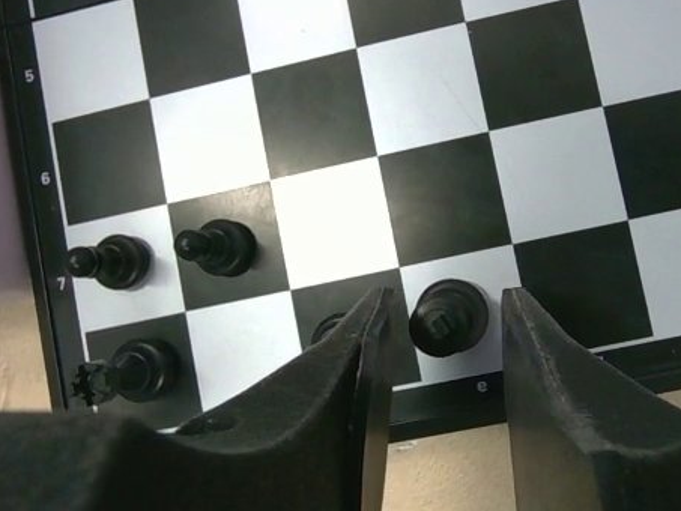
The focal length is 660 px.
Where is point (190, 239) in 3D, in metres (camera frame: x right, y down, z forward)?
(-0.036, -0.004, 0.172)

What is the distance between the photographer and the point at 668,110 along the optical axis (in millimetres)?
161

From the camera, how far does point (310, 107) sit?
18.7 cm

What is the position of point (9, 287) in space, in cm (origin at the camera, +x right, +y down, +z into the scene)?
(-9.5, 0.9, 20.9)

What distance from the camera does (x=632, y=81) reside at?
164 millimetres

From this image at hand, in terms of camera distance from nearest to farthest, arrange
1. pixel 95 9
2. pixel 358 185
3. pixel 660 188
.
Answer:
pixel 660 188
pixel 358 185
pixel 95 9

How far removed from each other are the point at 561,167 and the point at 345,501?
0.116m

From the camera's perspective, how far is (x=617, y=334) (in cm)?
16.4

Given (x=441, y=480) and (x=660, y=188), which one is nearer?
(x=660, y=188)

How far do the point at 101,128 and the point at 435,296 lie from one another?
110 millimetres

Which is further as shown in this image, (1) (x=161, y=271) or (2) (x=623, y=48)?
(1) (x=161, y=271)

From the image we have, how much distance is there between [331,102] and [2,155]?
3.95 inches

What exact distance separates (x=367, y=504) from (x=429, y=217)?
0.092 m

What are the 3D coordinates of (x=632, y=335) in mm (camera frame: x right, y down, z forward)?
(77, 21, 163)

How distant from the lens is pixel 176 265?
19.7 centimetres

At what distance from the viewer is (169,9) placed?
7.86 inches

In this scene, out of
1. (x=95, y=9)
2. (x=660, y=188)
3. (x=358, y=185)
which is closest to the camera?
(x=660, y=188)

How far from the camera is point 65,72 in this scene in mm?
208

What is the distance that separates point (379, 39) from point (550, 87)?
50mm

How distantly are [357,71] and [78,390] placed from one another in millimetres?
109

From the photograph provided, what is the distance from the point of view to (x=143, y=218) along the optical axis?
200 mm

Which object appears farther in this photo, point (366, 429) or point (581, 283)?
point (581, 283)

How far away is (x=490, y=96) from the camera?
6.85 inches
